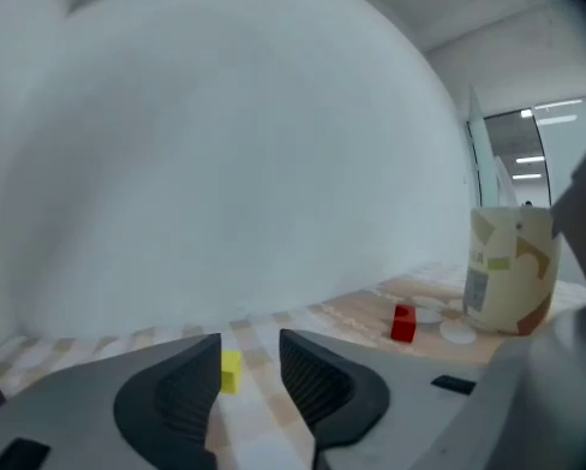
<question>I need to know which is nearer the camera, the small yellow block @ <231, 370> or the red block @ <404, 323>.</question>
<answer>The small yellow block</answer>
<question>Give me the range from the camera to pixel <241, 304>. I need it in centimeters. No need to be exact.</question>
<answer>27 centimeters</answer>
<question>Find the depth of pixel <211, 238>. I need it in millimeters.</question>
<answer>246 millimeters</answer>
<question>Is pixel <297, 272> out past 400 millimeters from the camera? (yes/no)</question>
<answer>No</answer>
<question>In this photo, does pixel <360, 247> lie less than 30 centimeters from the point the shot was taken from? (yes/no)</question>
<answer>No</answer>
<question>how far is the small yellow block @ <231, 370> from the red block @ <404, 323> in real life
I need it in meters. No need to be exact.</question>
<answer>0.22 meters</answer>
